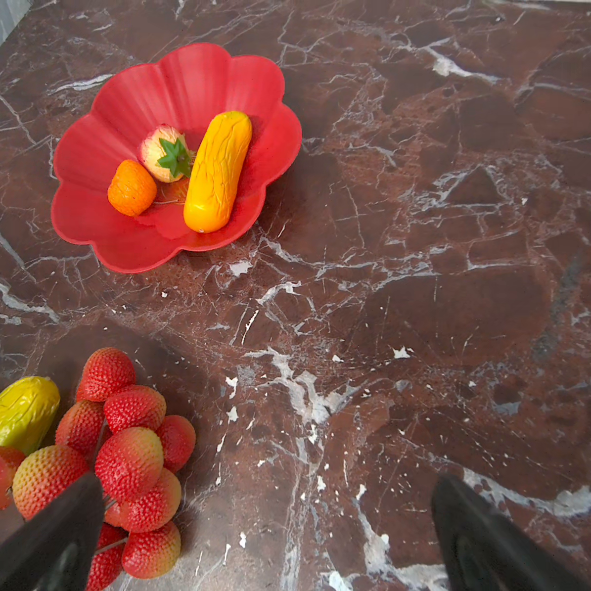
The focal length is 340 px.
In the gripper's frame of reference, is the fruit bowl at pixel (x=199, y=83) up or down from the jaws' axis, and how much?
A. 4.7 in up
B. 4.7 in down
A
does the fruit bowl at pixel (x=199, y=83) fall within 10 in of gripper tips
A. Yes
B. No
B
